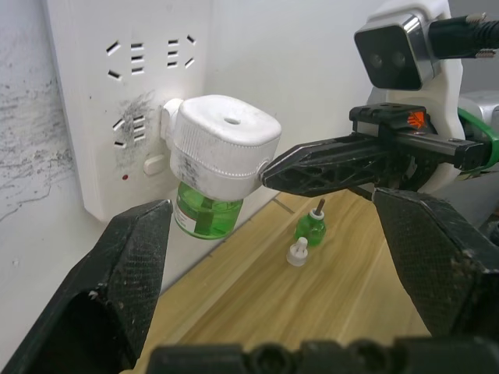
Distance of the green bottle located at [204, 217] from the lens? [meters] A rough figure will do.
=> Approximately 0.18 m.
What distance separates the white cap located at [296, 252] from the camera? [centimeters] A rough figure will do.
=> Approximately 44 cm.
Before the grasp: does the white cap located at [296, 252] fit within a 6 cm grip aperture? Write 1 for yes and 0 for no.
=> 1
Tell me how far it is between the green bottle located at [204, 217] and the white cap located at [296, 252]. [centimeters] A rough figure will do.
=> Approximately 29 cm.
